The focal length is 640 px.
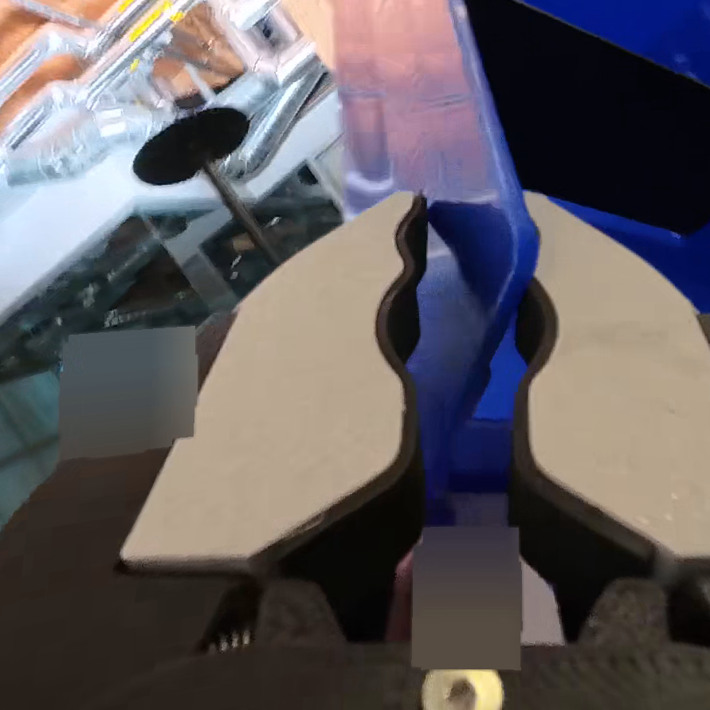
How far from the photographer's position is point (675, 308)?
88 mm

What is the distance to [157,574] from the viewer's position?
0.070 metres

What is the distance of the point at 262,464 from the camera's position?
0.077 meters

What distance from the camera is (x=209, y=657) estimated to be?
0.059 meters

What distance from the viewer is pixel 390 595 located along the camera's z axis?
178mm

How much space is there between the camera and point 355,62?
21.8 centimetres

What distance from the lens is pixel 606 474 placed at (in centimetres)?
6.9

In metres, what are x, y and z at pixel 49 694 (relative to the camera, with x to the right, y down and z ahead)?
(-0.023, 0.026, 0.063)

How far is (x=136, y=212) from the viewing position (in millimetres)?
3679

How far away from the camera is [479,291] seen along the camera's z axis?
0.378ft
